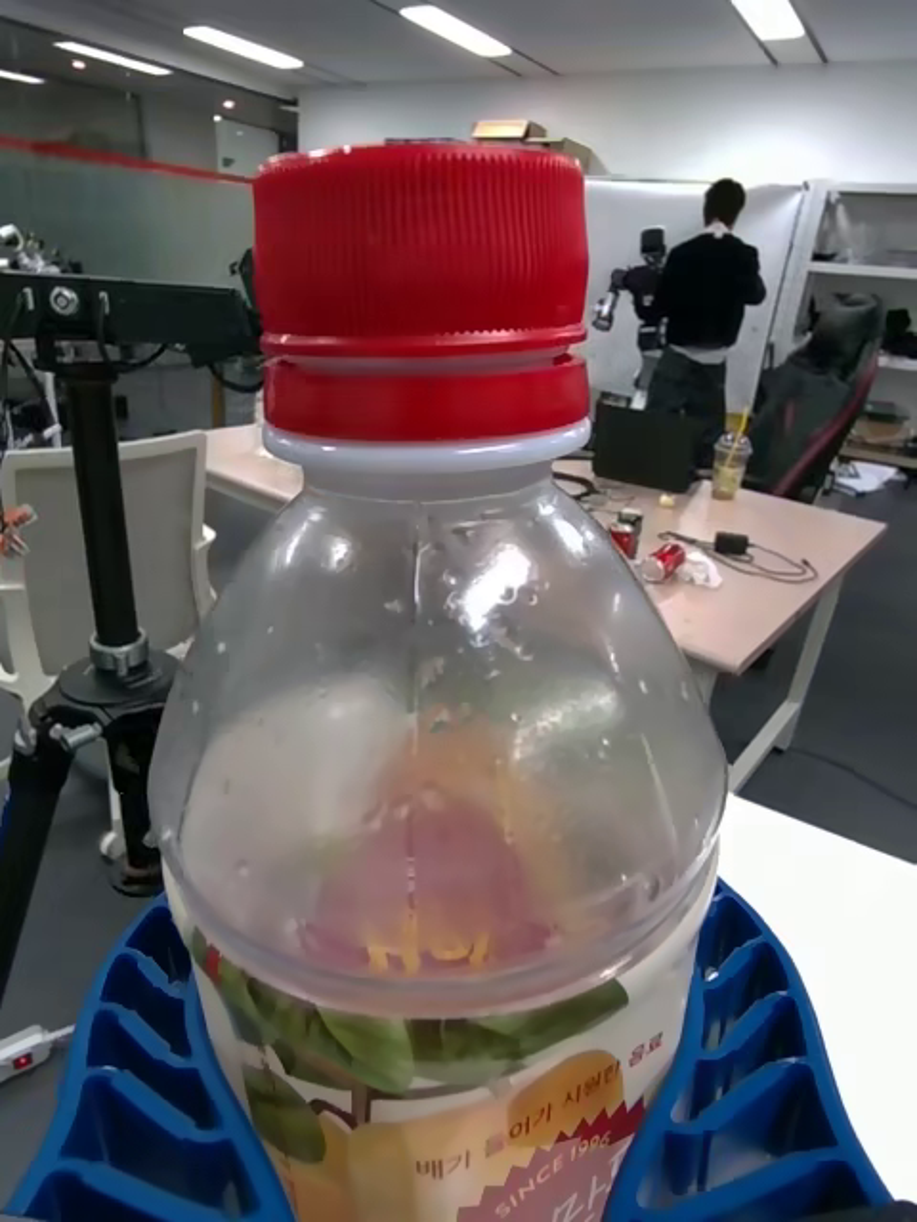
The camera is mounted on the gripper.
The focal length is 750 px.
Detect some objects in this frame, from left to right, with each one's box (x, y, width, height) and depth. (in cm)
- white office chair: [0, 432, 216, 423]; 152.7 cm
- black tripod: [0, 361, 176, 638]; 59.4 cm
- whiteboard: [579, 178, 227, 233]; 530.7 cm
- black laptop: [592, 401, 111, 92]; 203.9 cm
- red soda can: [608, 521, 30, 38]; 143.3 cm
- red soda can: [617, 510, 27, 44]; 151.8 cm
- red soda can: [640, 542, 46, 40]; 147.2 cm
- plastic drink cup: [713, 433, 40, 67]; 199.7 cm
- black gaming chair: [747, 294, 138, 208]; 253.2 cm
- white shelf: [810, 262, 107, 19]; 542.6 cm

